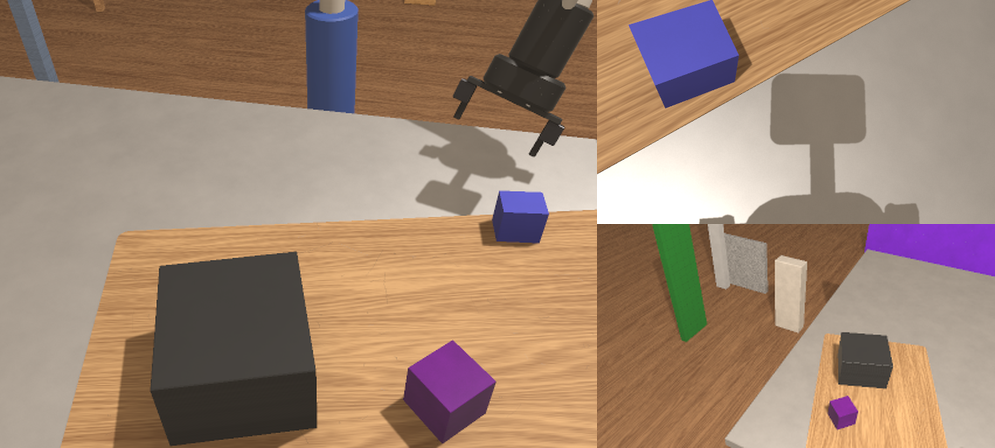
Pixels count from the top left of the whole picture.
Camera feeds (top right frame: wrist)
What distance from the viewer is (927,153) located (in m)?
0.248

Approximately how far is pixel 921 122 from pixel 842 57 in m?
0.071

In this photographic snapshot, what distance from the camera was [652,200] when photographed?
20.6 centimetres

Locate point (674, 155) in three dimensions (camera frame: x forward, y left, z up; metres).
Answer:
(0.215, 0.069, -0.025)

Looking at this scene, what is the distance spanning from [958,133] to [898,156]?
5.0 cm

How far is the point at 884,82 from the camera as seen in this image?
256mm

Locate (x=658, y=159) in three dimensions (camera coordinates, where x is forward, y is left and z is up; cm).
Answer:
(21.2, 7.8, -2.7)

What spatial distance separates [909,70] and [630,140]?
7.33 inches

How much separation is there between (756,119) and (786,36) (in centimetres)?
5.9

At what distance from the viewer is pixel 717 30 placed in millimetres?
195

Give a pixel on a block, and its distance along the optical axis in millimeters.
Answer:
(686,52), 188 millimeters

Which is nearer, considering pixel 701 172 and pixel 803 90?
pixel 701 172

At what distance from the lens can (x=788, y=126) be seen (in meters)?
0.233

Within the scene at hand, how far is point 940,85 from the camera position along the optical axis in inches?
10.41

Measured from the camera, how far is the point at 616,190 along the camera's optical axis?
8.01 inches

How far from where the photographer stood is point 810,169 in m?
0.229
